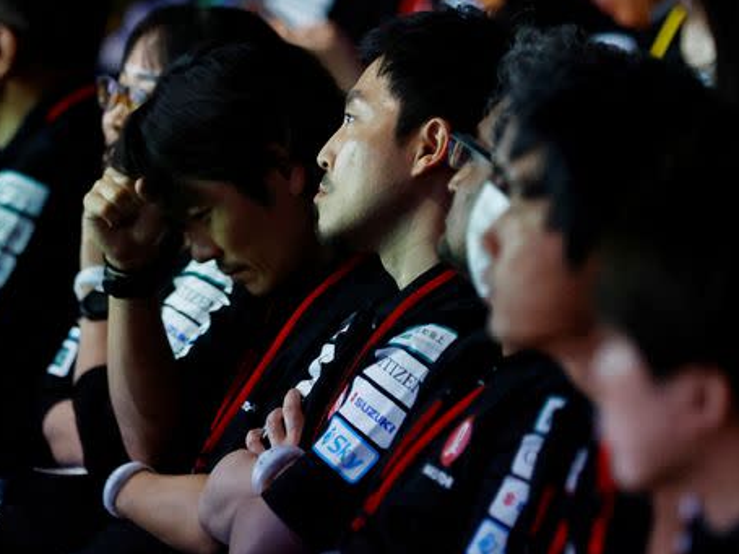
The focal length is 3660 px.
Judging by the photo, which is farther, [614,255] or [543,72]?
[543,72]

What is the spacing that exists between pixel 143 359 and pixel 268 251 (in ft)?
0.90

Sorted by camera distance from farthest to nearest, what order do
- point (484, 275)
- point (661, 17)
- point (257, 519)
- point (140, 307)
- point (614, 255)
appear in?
point (661, 17) → point (140, 307) → point (257, 519) → point (484, 275) → point (614, 255)

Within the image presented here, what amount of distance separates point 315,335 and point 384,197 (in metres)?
0.28

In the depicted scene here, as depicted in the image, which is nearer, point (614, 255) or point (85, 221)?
point (614, 255)

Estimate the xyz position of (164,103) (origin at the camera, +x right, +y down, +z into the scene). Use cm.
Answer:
(-29, -25, 518)

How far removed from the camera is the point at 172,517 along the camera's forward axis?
16.3 feet

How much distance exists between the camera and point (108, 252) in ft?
17.5

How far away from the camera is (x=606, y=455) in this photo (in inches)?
143

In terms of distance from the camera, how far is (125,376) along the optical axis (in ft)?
17.6

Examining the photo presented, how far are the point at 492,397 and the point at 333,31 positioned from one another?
12.6ft

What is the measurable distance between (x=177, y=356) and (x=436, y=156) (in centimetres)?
92

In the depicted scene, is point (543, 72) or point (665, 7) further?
point (665, 7)

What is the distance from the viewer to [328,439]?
452 centimetres

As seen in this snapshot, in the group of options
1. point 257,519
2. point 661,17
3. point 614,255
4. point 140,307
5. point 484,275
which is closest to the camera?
point 614,255

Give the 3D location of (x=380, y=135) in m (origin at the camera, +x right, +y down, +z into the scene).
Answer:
(0.02, -0.19, 4.94)

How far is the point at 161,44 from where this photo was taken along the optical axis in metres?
6.12

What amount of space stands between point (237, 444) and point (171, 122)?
1.51 ft

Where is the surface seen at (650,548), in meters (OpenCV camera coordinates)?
(0.26, 0.25, 3.42)

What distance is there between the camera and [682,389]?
118 inches

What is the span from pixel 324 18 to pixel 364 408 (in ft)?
19.1

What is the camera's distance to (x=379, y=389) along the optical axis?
14.8ft

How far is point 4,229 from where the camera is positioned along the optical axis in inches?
263
